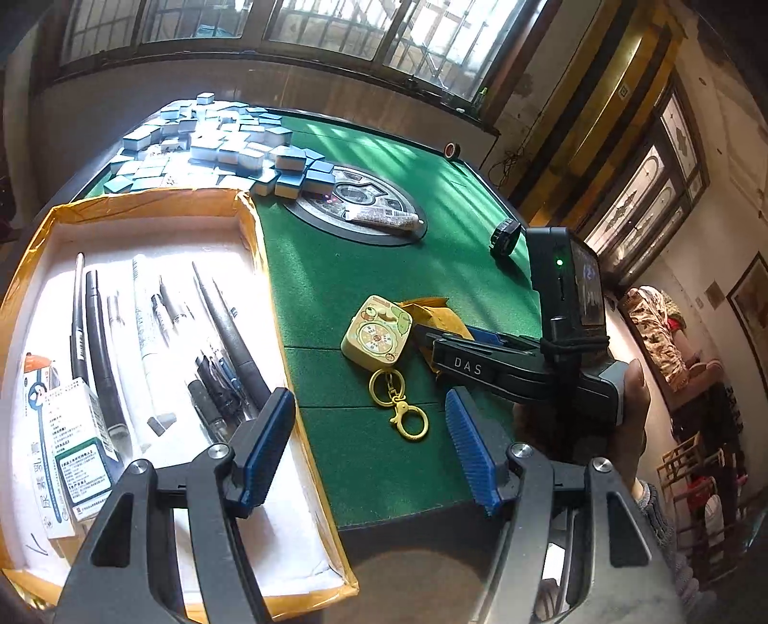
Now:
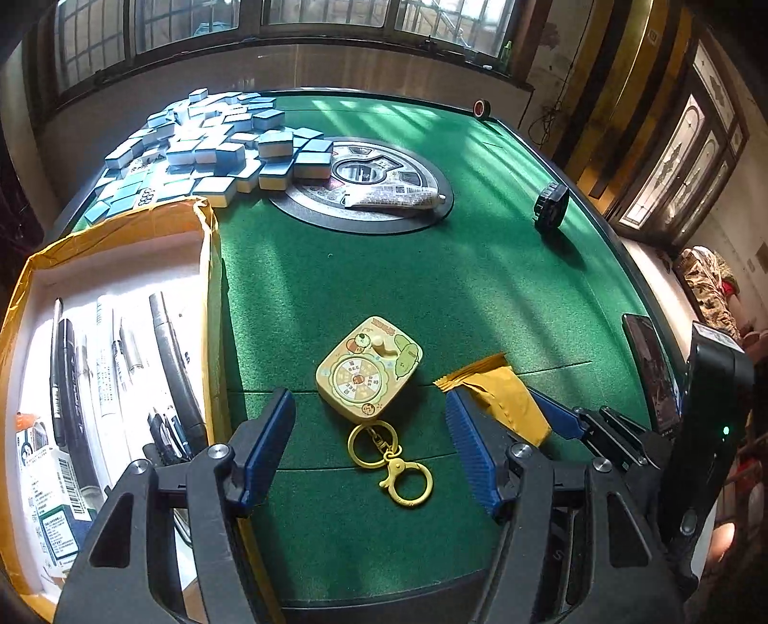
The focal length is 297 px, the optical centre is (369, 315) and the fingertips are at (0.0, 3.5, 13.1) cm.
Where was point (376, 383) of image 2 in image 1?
[389, 339]
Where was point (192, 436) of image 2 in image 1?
[244, 372]
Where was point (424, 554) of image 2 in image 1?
[427, 481]
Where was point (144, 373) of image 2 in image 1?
[189, 323]
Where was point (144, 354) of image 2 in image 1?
[188, 307]
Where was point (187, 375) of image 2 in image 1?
[235, 325]
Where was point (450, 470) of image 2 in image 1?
[439, 413]
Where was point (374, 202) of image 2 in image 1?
[368, 219]
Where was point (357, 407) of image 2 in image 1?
[382, 357]
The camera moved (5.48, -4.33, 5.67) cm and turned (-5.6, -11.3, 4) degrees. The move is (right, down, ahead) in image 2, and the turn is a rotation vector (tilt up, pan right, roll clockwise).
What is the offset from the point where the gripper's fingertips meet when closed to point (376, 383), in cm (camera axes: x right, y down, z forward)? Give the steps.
In image 1: (389, 339)
Lens distortion: small
With the camera's turn undone = (389, 339) rotated by (5.6, 11.3, -4) degrees = (450, 307)
Shift in y = 307 - 383 = -76 px
Pixels from centre = 307 - 315 = -8 px
Depth = (focal length × move down - pixels from centre × move ahead) / shift = (297 × (-4.33) - (-8) × 5.67) / (-76) = (-1286.01 - (-45.36)) / (-76) = -1240.65 / (-76) = 16.3 cm
Right of the camera = (x - centre x) × depth / focal length = (376 - 369) × 16.3 / 297 = 0.4 cm
Down from the camera = (y - centre y) × depth / focal length = (383 - 315) × 16.3 / 297 = 3.7 cm
Offset = (right, down, depth) - fingertips = (0.4, 3.7, 16.3) - (0.0, 3.5, 13.1) = (0.4, 0.2, 3.2) cm
Between the fingers? no
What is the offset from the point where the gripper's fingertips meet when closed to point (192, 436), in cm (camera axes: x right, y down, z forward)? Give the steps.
In image 1: (244, 372)
Lens distortion: too large to triangulate
Depth by eye ≈ 12.9 cm
Right of the camera ≈ -9.5 cm
Down from the camera ≈ 6.5 cm
Offset = (right, down, depth) - fingertips = (-9.5, 6.5, 12.9) - (0.0, 3.5, 13.1) = (-9.5, 3.0, -0.2) cm
Between the fingers? no
